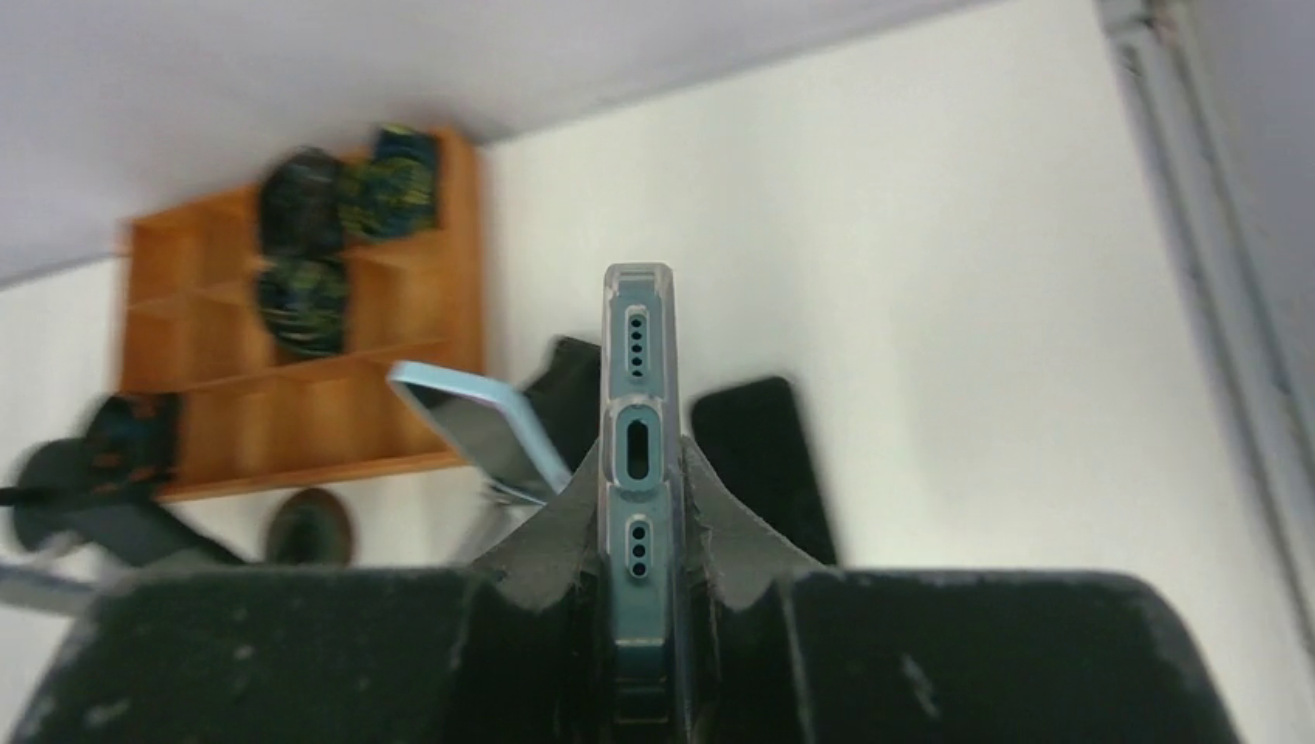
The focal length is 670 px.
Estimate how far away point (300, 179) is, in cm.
52.6
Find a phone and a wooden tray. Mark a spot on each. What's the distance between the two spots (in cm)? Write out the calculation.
Phone: pixel (641, 487), depth ≈ 9.3 cm
Wooden tray: pixel (293, 422), depth ≈ 54.4 cm
Offset across the image ≈ 29.3 cm
Depth offset = 54.4 − 9.3 = 45.1 cm
Distance = √(offset across the image² + depth offset²) = √(29.3² + 45.1²) = 53.8 cm
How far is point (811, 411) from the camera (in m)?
0.44
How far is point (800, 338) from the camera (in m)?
0.45
